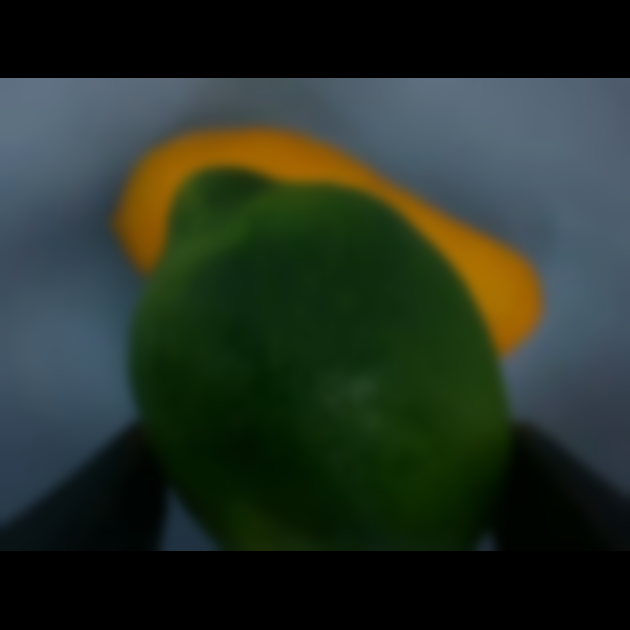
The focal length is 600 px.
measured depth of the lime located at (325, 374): 3.4 inches.
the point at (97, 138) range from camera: 7.9 inches.
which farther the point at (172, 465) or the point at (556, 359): The point at (556, 359).
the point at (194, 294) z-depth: 3.7 inches.
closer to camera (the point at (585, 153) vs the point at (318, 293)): The point at (318, 293).
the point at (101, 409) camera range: 7.6 inches.
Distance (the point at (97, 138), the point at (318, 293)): 5.6 inches.
